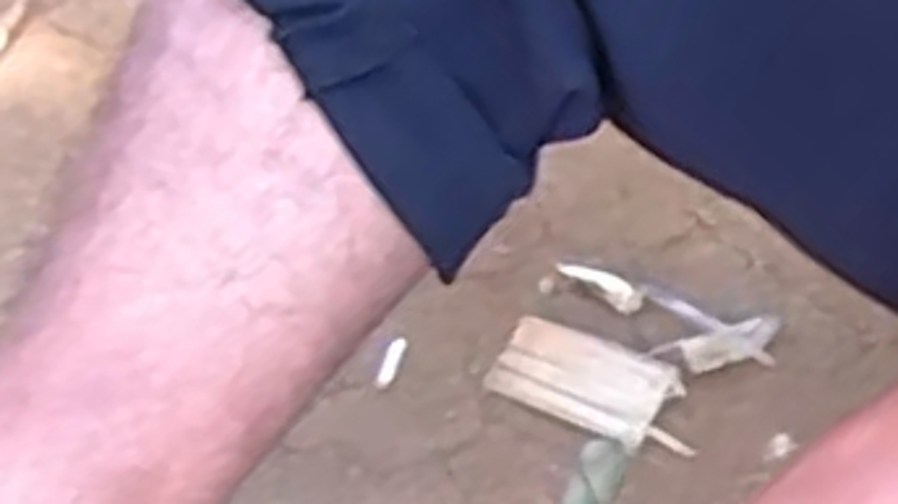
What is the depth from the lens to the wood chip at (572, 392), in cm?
70.4
